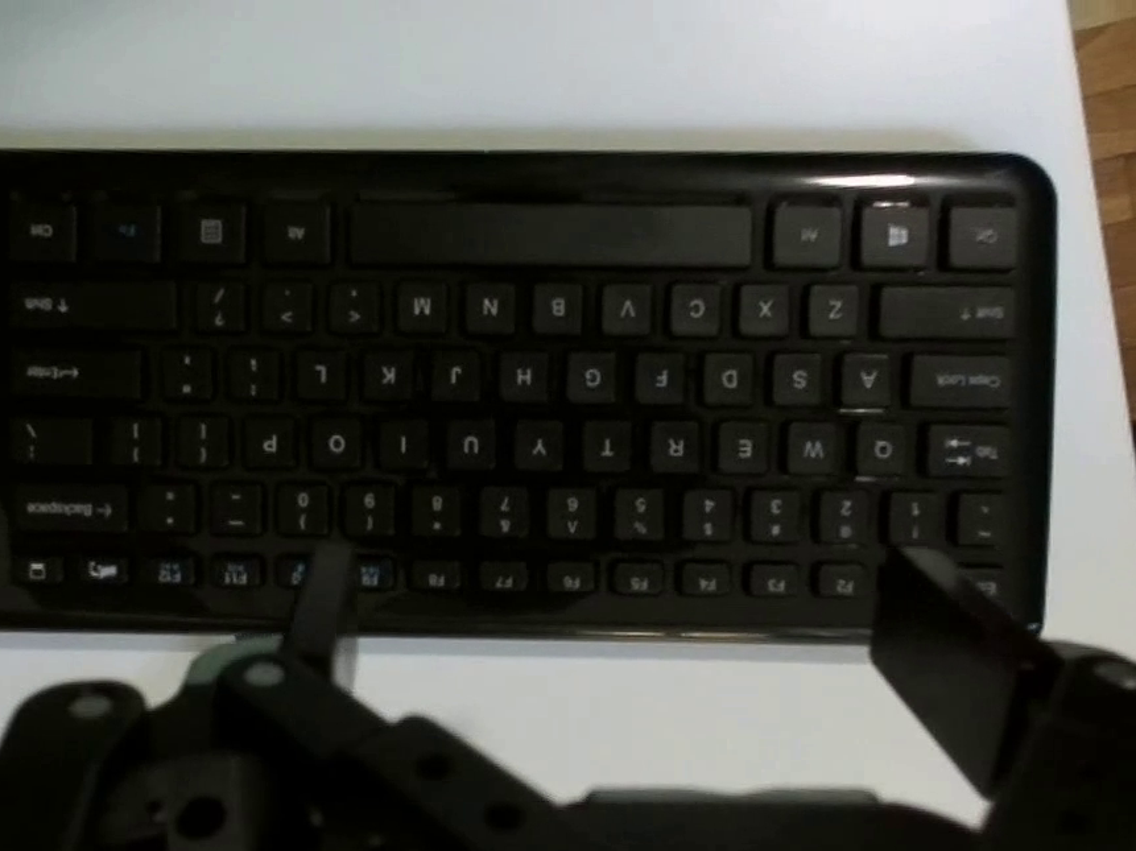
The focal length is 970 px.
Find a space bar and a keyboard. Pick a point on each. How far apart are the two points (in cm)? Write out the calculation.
Space bar: at (517, 235), depth ≈ 26.8 cm
Keyboard: at (7, 391), depth ≈ 27.7 cm
Difference in the image plane ≈ 15.1 cm
Depth difference = 27.7 - 26.8 = 0.9 cm
Straight-line distance = √(difference in the image plane² + depth difference²) = √(15.1² + 0.9²) = 15.1 cm
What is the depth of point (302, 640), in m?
0.126
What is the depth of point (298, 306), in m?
0.271
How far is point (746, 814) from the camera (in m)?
0.095
